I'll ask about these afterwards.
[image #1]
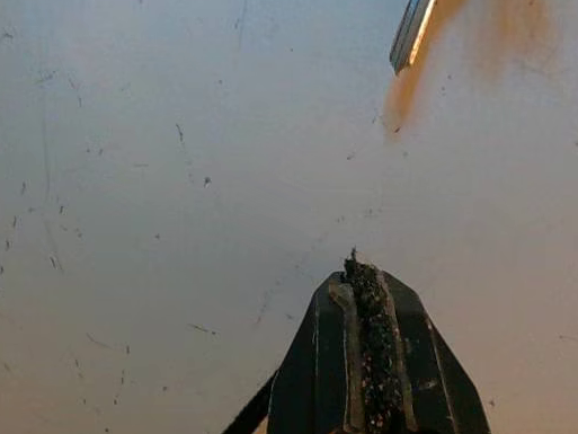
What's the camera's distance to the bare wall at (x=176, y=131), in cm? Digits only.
13.7
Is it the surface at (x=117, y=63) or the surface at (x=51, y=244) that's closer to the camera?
surface at (x=117, y=63)
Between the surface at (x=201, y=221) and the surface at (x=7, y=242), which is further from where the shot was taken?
surface at (x=7, y=242)
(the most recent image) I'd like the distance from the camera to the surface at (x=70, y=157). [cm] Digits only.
15.1
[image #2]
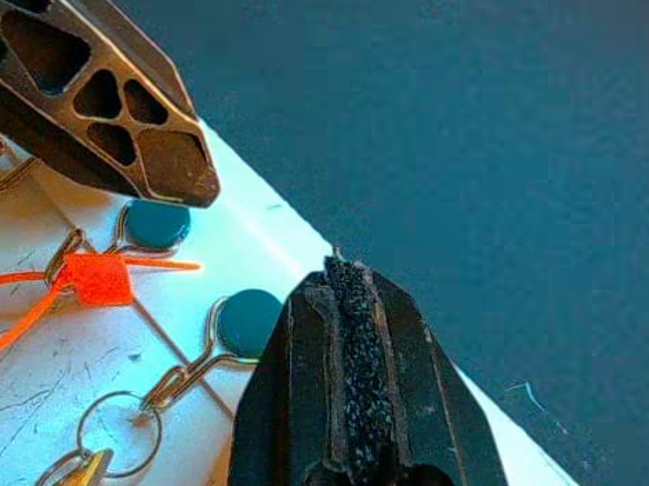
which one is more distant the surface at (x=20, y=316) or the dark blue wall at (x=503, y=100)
dark blue wall at (x=503, y=100)
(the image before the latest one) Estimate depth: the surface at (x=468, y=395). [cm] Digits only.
7.1
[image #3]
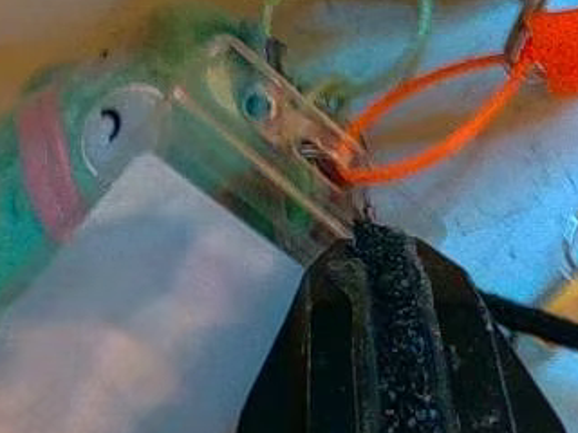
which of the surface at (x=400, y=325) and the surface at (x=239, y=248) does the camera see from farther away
surface at (x=239, y=248)
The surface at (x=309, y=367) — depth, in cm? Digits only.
7.7
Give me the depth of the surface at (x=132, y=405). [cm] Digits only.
10.9
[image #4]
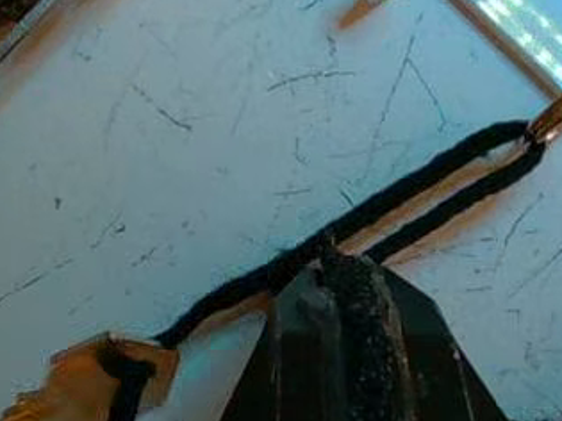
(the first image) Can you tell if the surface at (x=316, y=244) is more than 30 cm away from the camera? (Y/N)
N.
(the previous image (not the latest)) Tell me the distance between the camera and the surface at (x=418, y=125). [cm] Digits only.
13.6
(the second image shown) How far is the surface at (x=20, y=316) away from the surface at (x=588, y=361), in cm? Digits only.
18.3
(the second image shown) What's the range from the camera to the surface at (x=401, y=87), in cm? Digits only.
23.5
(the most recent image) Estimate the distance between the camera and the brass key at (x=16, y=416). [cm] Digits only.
12.2
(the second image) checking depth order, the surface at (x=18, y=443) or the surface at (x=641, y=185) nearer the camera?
surface at (x=18, y=443)
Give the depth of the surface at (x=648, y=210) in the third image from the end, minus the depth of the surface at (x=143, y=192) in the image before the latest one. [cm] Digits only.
10.4
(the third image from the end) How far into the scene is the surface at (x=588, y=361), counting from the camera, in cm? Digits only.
19.1
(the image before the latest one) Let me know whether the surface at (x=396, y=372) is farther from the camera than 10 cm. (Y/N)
N.
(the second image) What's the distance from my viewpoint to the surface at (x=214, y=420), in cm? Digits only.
16.3
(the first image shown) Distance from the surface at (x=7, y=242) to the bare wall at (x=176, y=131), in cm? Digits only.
8.5
